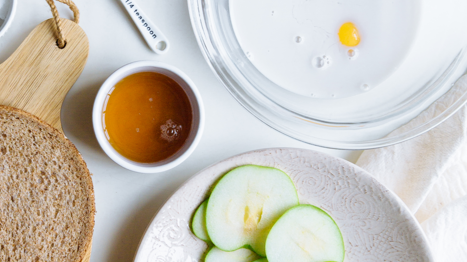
Prompt: I want to know how far the white ceramic bowl @ (193, 102) is from the camera.
Response: approximately 49.7 centimetres

Prompt: width check, the white ceramic bowl @ (193, 102) vs 14 centimetres: is it wider
(yes/no)
Response: no

Prompt: How far away from the viewer does the slice of whole wheat bread @ (13, 196) sit?
Response: approximately 48.9 centimetres

